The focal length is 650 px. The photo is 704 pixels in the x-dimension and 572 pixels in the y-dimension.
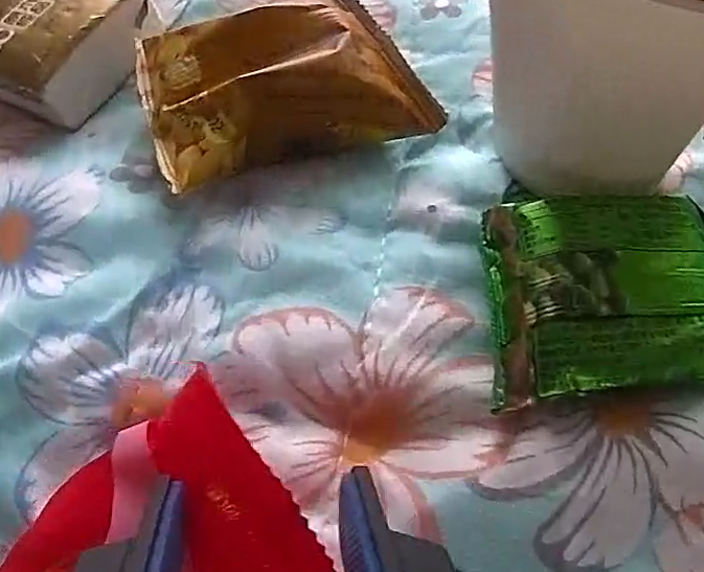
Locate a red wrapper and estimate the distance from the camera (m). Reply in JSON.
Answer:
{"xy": [233, 568], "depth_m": 0.102}

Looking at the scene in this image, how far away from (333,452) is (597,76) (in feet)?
0.325

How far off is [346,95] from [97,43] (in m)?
0.087

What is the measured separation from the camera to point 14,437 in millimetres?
138

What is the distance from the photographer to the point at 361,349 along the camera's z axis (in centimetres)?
14.9

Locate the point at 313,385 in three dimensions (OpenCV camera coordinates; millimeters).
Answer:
(-9, 23, 146)

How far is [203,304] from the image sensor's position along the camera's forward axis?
0.154m

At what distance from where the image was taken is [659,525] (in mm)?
121

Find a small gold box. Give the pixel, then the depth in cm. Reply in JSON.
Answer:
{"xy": [45, 45], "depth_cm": 18.4}

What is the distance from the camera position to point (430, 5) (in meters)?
0.206

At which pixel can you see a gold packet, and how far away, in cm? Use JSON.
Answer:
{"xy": [275, 87], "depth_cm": 16.5}

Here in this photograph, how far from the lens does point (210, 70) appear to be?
170 mm

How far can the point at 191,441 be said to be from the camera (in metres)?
0.104

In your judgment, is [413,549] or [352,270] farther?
[352,270]

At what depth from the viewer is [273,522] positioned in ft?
0.335

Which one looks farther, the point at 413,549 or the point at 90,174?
the point at 90,174

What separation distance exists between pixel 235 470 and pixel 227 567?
1.8cm

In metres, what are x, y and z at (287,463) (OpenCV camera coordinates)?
(-0.014, 0.039, 0.138)

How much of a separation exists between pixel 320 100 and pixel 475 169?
0.046m

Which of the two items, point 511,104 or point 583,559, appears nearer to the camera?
point 583,559

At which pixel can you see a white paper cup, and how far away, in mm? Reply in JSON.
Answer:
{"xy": [631, 14], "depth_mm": 102}

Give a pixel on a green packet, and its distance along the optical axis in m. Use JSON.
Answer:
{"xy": [620, 296], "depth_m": 0.139}
